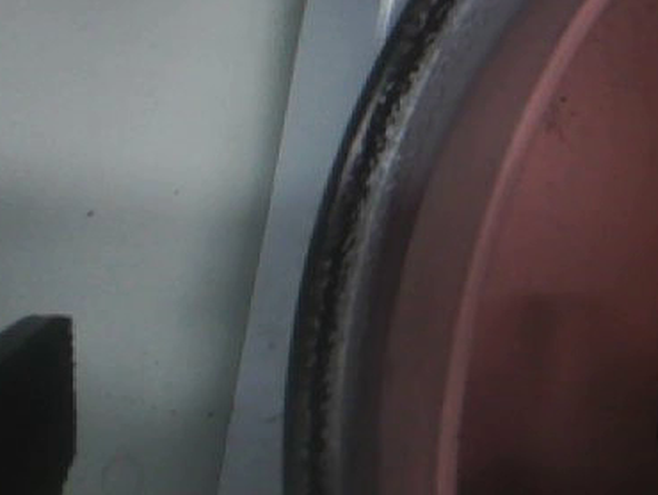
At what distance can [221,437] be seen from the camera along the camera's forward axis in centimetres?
20.5

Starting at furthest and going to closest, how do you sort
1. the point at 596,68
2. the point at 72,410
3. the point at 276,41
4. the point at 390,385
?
the point at 276,41
the point at 596,68
the point at 390,385
the point at 72,410

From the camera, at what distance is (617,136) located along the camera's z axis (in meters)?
0.175

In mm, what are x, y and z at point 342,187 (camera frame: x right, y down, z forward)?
(2, -10, 148)

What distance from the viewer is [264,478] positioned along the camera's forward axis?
16.7 cm

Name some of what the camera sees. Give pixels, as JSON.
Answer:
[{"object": "pink plate", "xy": [603, 291]}, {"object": "glass turntable", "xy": [356, 291]}]

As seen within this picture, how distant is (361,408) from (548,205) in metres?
0.054

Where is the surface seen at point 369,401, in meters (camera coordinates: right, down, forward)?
(0.007, 0.025, 0.148)

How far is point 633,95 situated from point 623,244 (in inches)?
1.20

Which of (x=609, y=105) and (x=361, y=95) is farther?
(x=609, y=105)

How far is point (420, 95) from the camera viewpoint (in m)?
0.146

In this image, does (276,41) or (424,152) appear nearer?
(424,152)

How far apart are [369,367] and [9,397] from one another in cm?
6.2

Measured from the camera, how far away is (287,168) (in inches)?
6.84

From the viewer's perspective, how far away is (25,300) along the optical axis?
0.177m

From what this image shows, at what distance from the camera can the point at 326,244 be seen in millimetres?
149

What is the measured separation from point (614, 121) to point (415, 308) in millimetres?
65

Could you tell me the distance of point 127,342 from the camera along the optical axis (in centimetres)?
18.9
